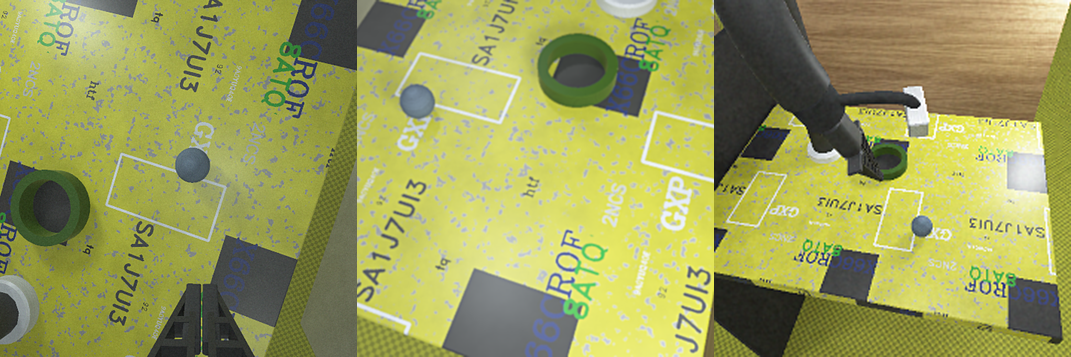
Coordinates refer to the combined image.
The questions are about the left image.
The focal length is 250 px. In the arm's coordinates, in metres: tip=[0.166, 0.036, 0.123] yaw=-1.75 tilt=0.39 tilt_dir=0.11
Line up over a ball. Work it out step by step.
Ball: pixel (192, 165)
Going straight down, the gripper lands at: (221, 216)
Gap right in the picture ~ -0.032 m
Gap up in the picture ~ 0.064 m
Picture right, in the arm's axes = (cos(yaw), sin(yaw)) = (cos(-1.75), sin(-1.75)) = (-0.178, -0.984)
Picture up, in the arm's axes = (-sin(yaw), cos(yaw)) = (0.984, -0.178)
Move = gap right * picture right + gap up * picture up = -0.032 * (-0.178, -0.984) + 0.064 * (0.984, -0.178) = (0.069, 0.020) m
Target = tip + move = (0.166, 0.036) + (0.069, 0.020) = (0.235, 0.056) m
Length of the move = sqrt(0.069**2 + 0.020**2) = 0.072 m
Lined up already (within 0.02 m)? 0.072 >= 0.02, so no
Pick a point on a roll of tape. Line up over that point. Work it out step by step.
Roll of tape: pixel (27, 213)
Going straight down, the gripper lands at: (221, 216)
Gap right in the picture ~ -0.269 m
Gap up in the picture ~ -0.001 m
Picture right, in the arm's axes = (cos(yaw), sin(yaw)) = (cos(-1.75), sin(-1.75)) = (-0.178, -0.984)
Picture up, in the arm's axes = (-sin(yaw), cos(yaw)) = (0.984, -0.178)
Move = gap right * picture right + gap up * picture up = -0.269 * (-0.178, -0.984) + (-0.001) * (0.984, -0.178) = (0.047, 0.265) m
Target = tip + move = (0.166, 0.036) + (0.047, 0.265) = (0.213, 0.301) m
Length of the move = sqrt(0.047**2 + 0.265**2) = 0.269 m
Lined up already (within 0.02 m)? 0.269 >= 0.02, so no
